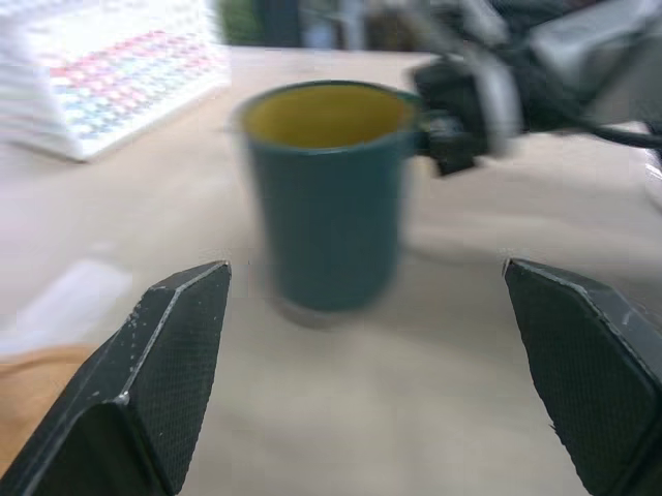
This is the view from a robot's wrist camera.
Estimate the camera's range to pixel (51, 368).
Answer: 200 mm
Estimate the camera's range to pixel (536, 291).
Answer: 87 mm
Estimate the camera's range to pixel (287, 308).
Answer: 241 mm
Estimate the camera's range to pixel (539, 272).
Answer: 88 mm
Estimate the camera's range to pixel (552, 25).
Answer: 209 mm
Estimate the camera's range to pixel (456, 129).
Answer: 225 mm
Looking at this photo, what's the depth of pixel (91, 371)?
Answer: 59 mm
